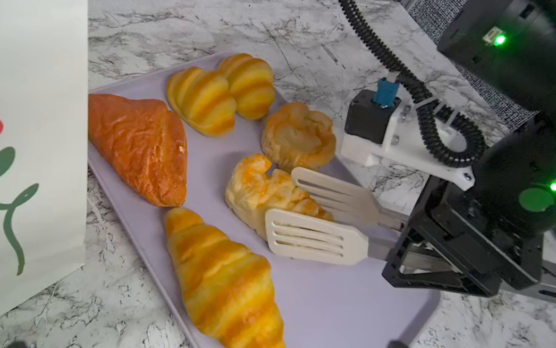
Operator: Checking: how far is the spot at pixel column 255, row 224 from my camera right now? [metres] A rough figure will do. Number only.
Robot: 0.36
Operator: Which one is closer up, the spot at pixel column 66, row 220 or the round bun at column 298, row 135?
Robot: spot at pixel column 66, row 220
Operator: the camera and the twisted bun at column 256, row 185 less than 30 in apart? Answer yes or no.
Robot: yes
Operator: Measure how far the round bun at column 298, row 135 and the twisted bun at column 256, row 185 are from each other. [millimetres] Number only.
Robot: 82
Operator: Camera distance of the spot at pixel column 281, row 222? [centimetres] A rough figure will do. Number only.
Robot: 34
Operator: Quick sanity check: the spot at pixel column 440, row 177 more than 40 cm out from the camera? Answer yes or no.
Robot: no
